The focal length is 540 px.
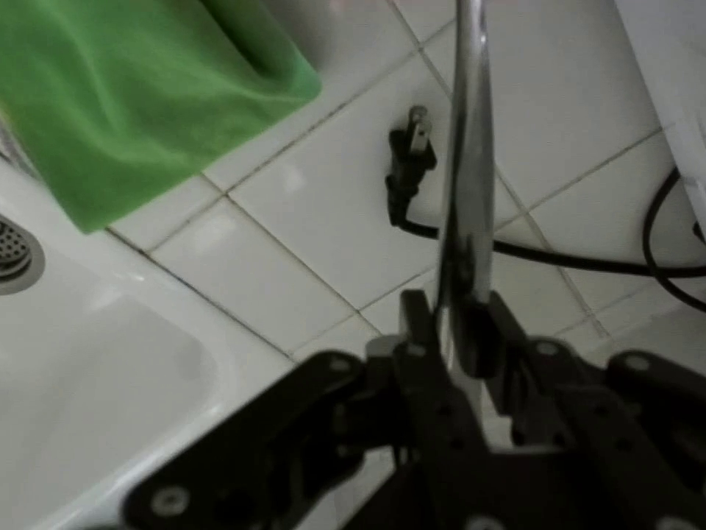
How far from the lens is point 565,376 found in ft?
0.379

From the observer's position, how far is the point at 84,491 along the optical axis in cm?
42.5

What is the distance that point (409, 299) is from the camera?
16.1 cm

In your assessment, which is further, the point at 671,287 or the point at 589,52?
the point at 671,287

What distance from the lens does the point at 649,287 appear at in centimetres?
34.0

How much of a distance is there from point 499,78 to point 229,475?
0.688ft

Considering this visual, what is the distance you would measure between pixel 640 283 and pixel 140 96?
30.3cm

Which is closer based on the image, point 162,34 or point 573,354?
point 573,354

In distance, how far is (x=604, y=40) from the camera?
234mm

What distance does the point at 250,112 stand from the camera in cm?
20.4

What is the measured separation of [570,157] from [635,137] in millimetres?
33

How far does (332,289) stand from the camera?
0.312m

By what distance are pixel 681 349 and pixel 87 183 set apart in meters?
0.357

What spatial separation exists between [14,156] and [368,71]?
15.6 cm

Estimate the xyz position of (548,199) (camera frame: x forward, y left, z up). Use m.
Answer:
(0.287, -0.104, 0.035)

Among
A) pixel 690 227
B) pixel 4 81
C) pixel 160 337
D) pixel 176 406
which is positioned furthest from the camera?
pixel 160 337

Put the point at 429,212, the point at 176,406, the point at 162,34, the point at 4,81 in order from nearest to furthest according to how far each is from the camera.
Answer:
1. the point at 162,34
2. the point at 4,81
3. the point at 429,212
4. the point at 176,406

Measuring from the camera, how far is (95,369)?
517 mm

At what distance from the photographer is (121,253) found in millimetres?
274

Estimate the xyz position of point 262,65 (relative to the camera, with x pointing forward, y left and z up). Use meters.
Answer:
(0.195, 0.033, 0.072)

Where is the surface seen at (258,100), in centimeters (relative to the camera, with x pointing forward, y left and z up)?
(19.7, 3.5, 6.0)

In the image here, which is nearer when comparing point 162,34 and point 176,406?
point 162,34

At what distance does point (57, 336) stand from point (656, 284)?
54.3cm
